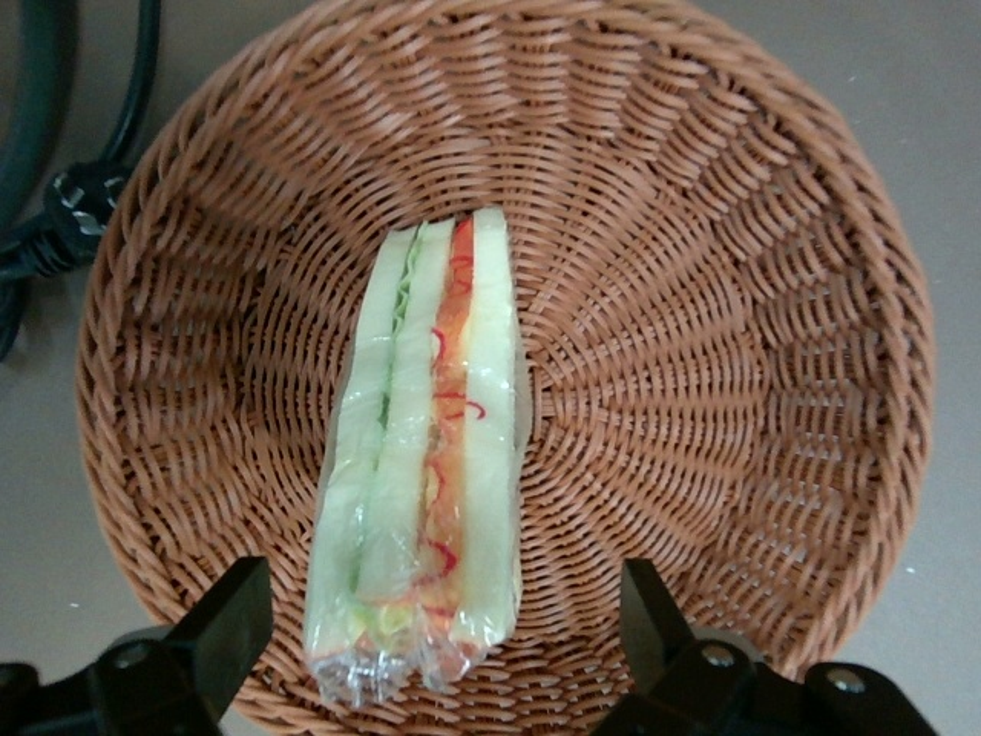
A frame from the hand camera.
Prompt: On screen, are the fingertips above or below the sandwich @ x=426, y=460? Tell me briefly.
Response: The fingertips appear below the sandwich @ x=426, y=460 in the image.

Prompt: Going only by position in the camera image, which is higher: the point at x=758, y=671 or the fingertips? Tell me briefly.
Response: The fingertips are higher in the camera image.

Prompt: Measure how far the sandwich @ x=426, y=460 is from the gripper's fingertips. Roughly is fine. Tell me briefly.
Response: About 0.03m straight-line.

